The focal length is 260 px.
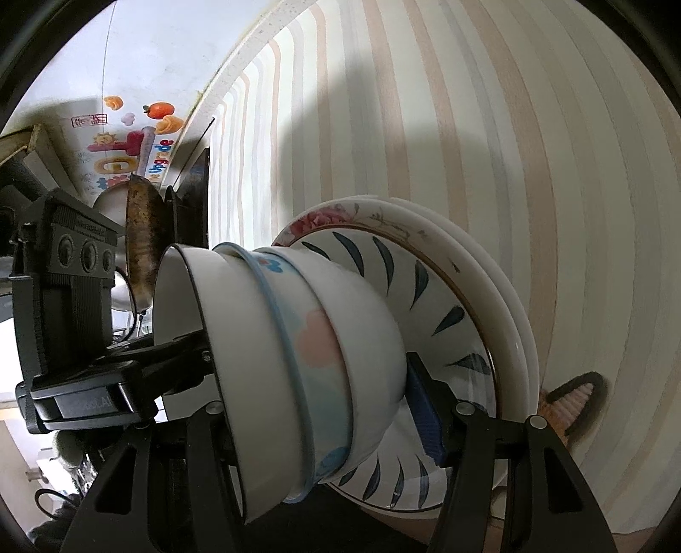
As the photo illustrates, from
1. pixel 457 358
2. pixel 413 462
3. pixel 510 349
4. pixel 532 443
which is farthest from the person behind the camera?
pixel 413 462

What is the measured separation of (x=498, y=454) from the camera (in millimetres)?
62

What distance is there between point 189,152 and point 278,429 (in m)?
0.636

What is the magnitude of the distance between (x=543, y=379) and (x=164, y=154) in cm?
74.4

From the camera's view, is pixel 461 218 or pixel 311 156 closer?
pixel 461 218

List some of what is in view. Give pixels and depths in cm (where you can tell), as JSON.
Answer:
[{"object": "dark wok", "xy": [143, 238], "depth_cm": 33.8}, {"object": "colourful sticker wall", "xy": [128, 140]}]

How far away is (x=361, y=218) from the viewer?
0.128 metres

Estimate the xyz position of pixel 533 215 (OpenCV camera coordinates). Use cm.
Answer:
(8.9, -3.4, 9.1)

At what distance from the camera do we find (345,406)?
0.082 metres

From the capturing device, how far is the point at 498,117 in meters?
0.090

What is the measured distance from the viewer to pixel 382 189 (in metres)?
0.149

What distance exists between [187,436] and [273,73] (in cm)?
33.5

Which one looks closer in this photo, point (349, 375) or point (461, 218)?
point (349, 375)

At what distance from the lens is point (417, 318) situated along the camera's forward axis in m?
0.115

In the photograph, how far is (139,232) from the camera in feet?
1.086

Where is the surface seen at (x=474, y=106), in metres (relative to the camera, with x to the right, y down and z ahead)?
(0.071, -0.097, 0.097)

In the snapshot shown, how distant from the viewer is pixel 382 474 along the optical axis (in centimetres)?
14.0

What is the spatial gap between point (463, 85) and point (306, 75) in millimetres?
155
